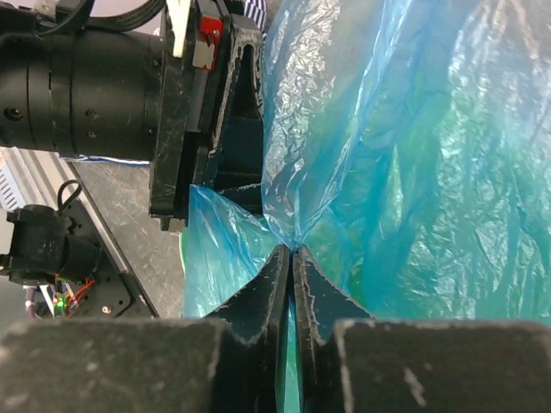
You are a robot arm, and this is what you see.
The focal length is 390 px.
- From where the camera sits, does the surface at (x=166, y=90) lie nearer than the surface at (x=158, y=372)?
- no
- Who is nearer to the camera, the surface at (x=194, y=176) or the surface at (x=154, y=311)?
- the surface at (x=194, y=176)
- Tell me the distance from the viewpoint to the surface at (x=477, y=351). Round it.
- about 3 centimeters
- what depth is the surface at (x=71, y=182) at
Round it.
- about 61 centimeters
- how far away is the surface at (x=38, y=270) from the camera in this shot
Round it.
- about 45 centimeters
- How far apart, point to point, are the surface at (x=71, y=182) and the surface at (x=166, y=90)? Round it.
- about 54 centimeters
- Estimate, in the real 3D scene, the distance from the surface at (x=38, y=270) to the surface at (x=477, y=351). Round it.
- about 51 centimeters
